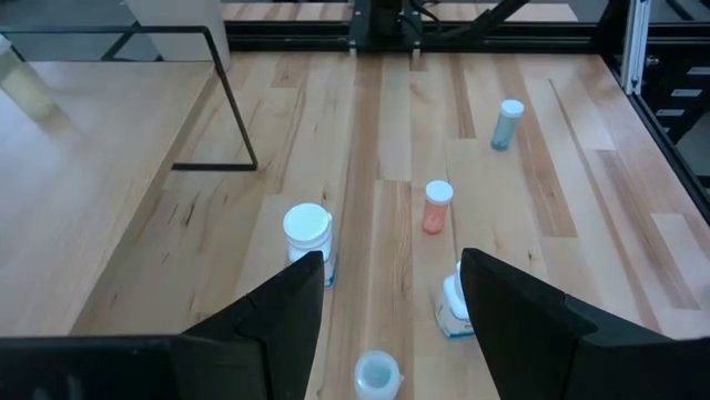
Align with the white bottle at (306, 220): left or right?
Left
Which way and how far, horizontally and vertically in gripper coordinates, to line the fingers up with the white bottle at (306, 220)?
5.4 centimeters left; 6.1 centimeters down
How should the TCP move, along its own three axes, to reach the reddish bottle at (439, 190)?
6.8 centimeters right; 5.1 centimeters down; 23.5 centimeters forward
